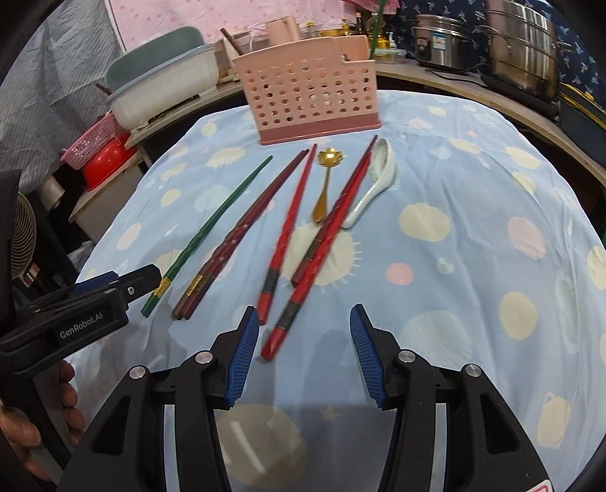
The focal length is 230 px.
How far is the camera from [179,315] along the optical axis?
0.155 metres

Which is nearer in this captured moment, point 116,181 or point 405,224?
point 405,224

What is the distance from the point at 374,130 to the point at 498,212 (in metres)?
0.204

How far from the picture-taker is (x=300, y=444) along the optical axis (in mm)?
92

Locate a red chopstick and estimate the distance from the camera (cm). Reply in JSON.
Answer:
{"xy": [291, 315], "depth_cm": 14.1}

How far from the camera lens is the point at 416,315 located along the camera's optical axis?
0.420 feet

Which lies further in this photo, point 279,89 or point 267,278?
point 279,89

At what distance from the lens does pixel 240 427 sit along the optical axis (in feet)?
0.332

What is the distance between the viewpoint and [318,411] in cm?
10.3

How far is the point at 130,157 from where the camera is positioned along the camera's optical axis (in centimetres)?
62.1

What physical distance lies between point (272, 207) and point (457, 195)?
0.580ft

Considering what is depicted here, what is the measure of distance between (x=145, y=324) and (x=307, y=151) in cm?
26.2

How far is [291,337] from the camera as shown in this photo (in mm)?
135

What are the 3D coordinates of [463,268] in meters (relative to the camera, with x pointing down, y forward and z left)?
(0.010, 0.139, -0.112)

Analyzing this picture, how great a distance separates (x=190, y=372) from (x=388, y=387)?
66 mm

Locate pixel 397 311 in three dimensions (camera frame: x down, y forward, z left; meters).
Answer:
(0.035, 0.133, -0.056)

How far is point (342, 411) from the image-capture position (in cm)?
10.1

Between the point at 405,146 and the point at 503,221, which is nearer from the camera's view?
the point at 503,221
